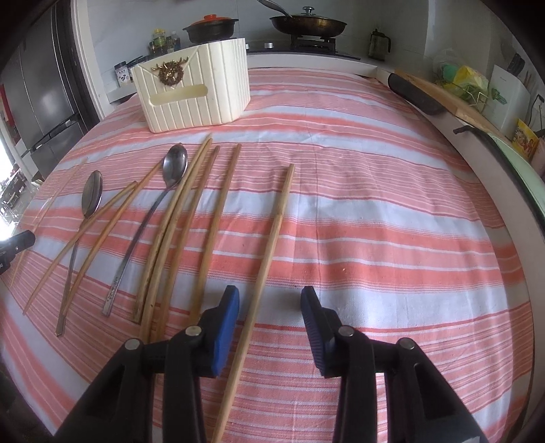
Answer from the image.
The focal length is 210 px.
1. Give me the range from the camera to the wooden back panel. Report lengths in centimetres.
No wooden back panel in view.
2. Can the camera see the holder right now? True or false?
True.
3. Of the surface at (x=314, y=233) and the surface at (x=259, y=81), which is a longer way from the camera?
surface at (x=259, y=81)
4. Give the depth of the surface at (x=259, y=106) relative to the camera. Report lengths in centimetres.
28.9
